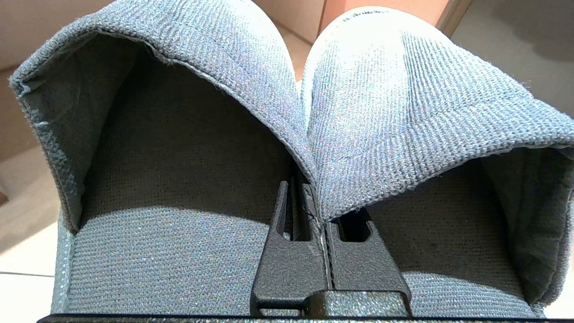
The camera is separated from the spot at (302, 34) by 1302 mm.
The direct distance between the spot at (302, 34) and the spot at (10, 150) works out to 1121 mm.
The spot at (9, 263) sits 640 mm from the camera.
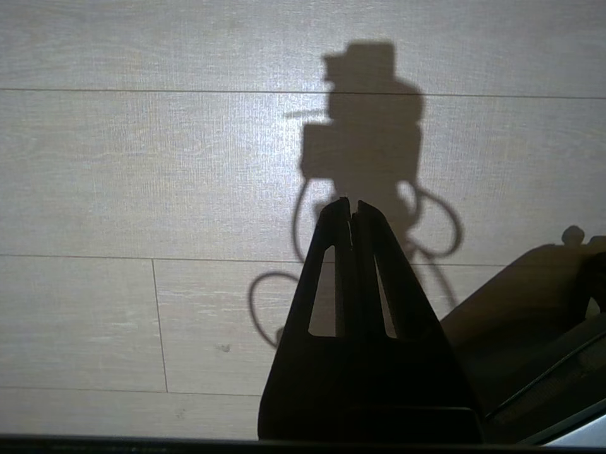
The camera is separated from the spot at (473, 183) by 466 mm.
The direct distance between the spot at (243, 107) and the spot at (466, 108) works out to 244 mm.
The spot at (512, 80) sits 432 mm from the camera.
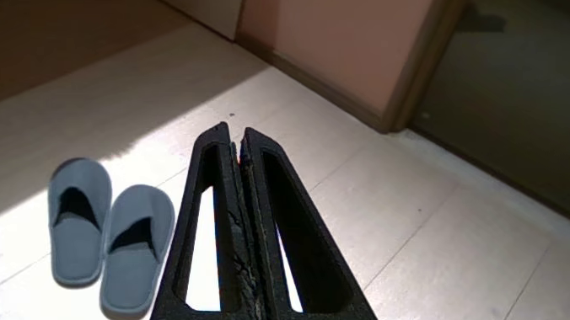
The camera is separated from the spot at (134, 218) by 917 mm.
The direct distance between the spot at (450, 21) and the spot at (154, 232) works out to 713 mm.
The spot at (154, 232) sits 913 mm from the camera.
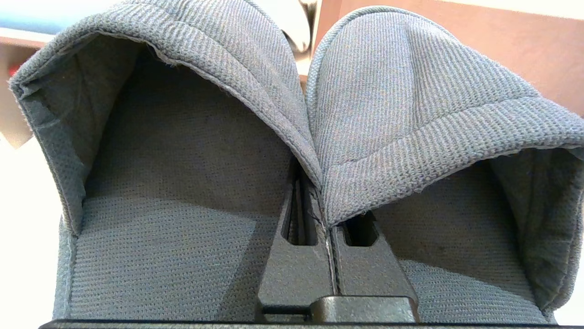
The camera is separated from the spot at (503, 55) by 1093 mm.
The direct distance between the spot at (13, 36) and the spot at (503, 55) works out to 1447 mm.
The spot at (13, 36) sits 590 mm from the camera.
